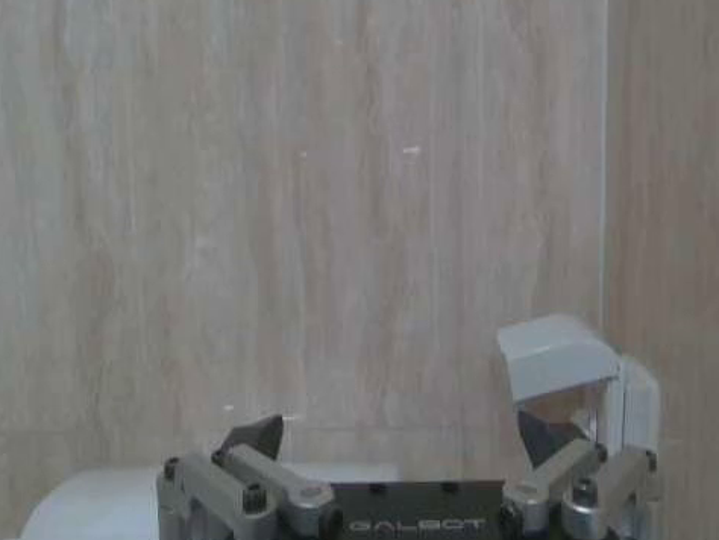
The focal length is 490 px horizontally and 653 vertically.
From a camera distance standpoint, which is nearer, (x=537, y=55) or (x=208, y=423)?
(x=537, y=55)

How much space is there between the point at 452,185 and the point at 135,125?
0.419m

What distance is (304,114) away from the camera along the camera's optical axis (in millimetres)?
642

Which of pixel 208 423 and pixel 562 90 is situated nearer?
pixel 562 90

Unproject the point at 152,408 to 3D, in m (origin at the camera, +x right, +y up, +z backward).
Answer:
(-0.286, -0.145, -0.698)

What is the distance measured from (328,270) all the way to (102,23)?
0.378 meters

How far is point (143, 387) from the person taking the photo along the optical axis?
0.697 m

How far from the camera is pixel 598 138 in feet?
2.005

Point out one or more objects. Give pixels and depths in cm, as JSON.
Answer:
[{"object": "little white wall box", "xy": [562, 360], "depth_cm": 50.1}]

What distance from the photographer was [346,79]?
634mm

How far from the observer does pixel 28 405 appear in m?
0.716

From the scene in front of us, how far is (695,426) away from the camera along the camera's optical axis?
0.427 meters

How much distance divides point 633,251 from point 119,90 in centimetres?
65.4

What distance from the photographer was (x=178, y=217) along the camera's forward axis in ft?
2.199

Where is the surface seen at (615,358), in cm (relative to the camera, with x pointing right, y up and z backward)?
(26.4, -6.9, -49.6)

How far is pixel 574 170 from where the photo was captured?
24.28 inches

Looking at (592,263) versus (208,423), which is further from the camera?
(208,423)

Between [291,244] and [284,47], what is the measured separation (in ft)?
0.618
